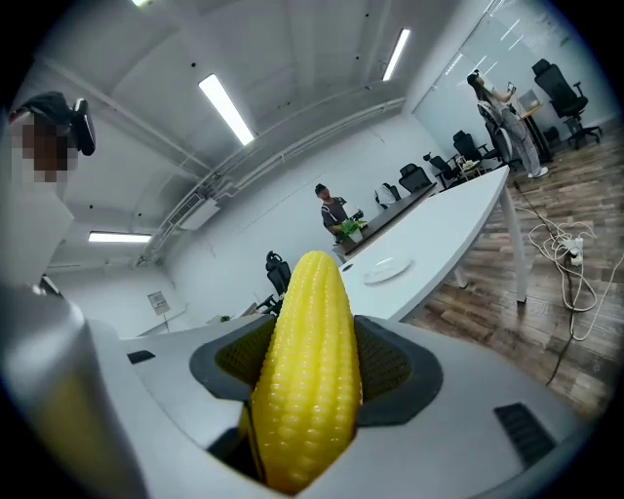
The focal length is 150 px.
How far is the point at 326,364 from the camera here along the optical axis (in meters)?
0.064

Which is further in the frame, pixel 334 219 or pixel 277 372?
pixel 334 219

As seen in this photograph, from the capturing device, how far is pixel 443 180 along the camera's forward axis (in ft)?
5.688

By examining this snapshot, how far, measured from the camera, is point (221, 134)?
7.280 feet

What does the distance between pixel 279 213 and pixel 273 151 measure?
1.474 meters

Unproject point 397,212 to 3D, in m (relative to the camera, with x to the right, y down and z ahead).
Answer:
(0.763, -0.282, 1.223)

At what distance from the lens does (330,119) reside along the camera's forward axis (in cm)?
294.3

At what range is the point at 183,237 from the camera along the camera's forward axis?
336.6cm

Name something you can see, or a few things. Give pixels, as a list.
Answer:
- cob (308, 361)

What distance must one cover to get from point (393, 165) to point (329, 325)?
411.6 centimetres

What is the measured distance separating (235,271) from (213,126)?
3.098 meters

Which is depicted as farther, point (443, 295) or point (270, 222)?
point (270, 222)

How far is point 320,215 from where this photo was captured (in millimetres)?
3201

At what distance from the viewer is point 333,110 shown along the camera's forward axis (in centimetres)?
288.7

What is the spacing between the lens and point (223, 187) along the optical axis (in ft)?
8.877

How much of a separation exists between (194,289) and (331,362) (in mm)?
4758

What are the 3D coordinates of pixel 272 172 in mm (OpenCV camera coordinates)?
(-980, -1709, 3284)

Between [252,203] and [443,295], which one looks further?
[252,203]
